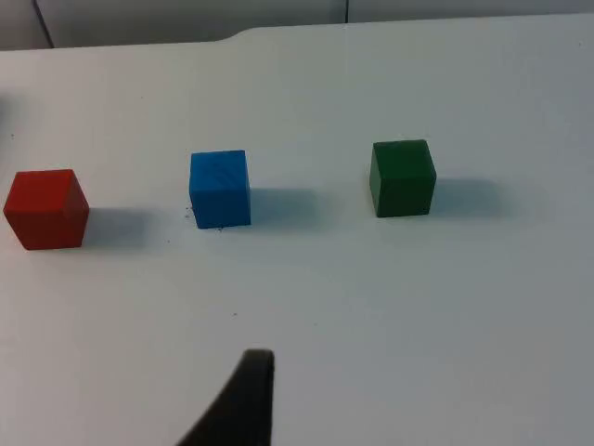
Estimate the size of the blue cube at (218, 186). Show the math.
Physical size ≈ 6.9 cm
Opposite edges: (217, 152), (221, 228)
Apparent size = √((221 - 217)² + (228 - 152)²) = 76 px
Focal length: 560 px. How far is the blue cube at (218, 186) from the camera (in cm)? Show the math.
Depth = focal length × physical size / apparent size = 560 × 6.9 / 76 = 50.8 cm
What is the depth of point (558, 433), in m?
0.387
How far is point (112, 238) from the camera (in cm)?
51.4
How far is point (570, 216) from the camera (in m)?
0.516
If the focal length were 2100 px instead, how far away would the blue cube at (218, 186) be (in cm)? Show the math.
Depth = focal length × physical size / apparent size = 2100 × 6.9 / 76 = 190.7 cm
